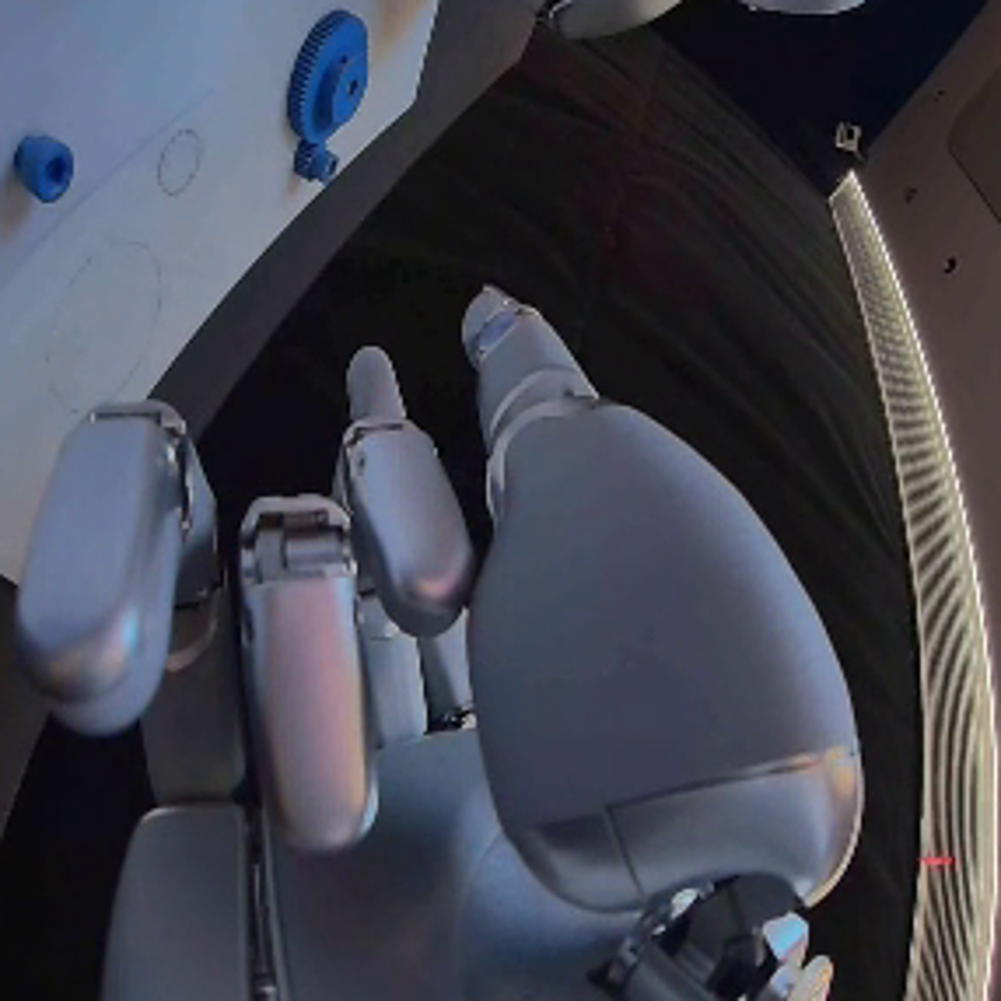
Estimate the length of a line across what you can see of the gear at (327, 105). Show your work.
True size ≈ 7.5 cm
Edges: (327, 15), (327, 180)
Size in pixels = 180 - 15 = 165 px
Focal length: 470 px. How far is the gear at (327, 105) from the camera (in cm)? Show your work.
Depth = focal length × true size / size in pixels = 470 × 7.5 / 165 = 21.4 cm
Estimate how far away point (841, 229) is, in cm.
206.5
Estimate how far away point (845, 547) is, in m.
1.00
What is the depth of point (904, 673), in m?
0.93
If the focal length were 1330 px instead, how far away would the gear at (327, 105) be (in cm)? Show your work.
Depth = focal length × true size / size in pixels = 1330 × 7.5 / 165 = 60.5 cm
